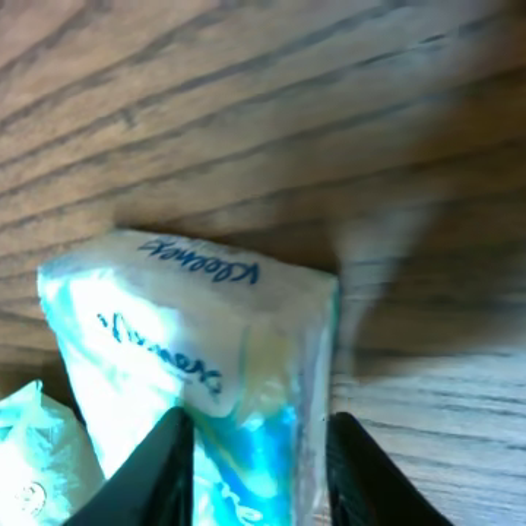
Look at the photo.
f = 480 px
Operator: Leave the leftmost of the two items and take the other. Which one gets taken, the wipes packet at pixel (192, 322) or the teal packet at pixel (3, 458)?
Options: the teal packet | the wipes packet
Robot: the wipes packet
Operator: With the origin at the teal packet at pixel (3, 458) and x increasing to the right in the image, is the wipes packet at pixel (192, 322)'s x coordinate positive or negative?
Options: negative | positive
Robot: positive
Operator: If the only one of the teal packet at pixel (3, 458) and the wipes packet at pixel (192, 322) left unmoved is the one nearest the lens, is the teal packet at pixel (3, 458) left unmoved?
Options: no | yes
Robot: no
